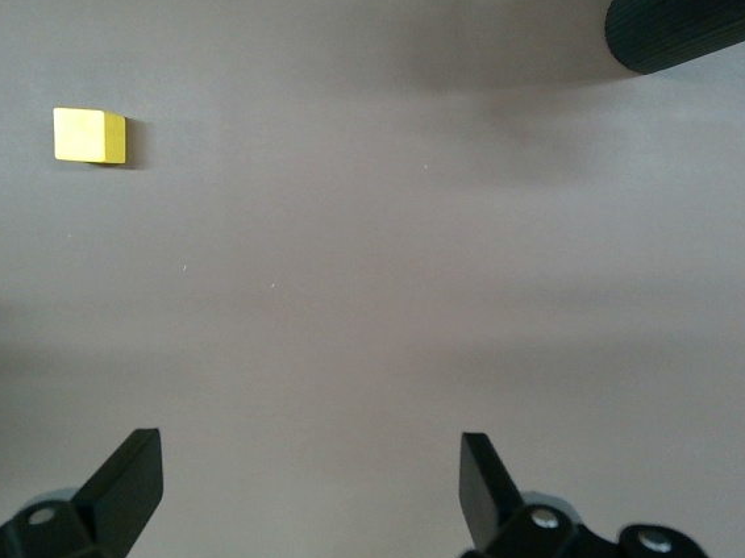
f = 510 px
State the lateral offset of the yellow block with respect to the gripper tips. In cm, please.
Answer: left 23.7
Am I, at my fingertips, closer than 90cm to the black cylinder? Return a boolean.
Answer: True
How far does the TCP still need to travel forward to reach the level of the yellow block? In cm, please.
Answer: 34.2
